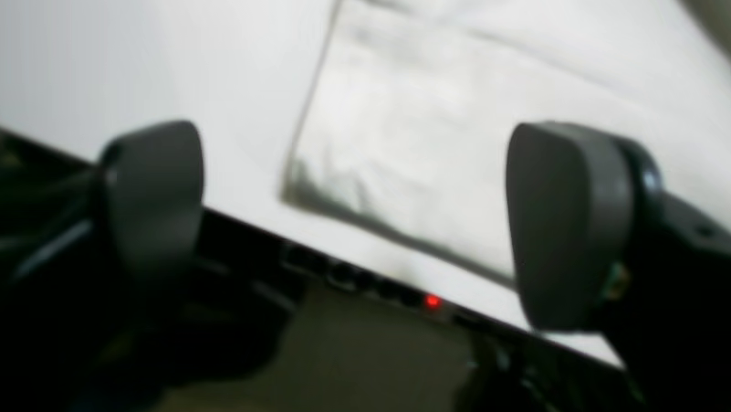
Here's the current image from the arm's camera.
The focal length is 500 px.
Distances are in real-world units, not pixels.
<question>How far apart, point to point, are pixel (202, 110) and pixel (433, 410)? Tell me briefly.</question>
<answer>Estimated: 89.2 cm.</answer>
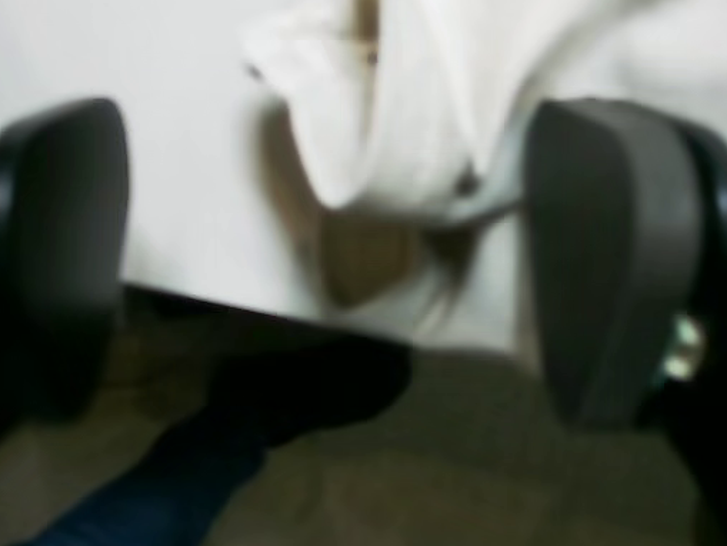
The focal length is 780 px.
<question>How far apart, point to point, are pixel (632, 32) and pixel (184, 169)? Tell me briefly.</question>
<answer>Estimated: 8.6 cm.</answer>
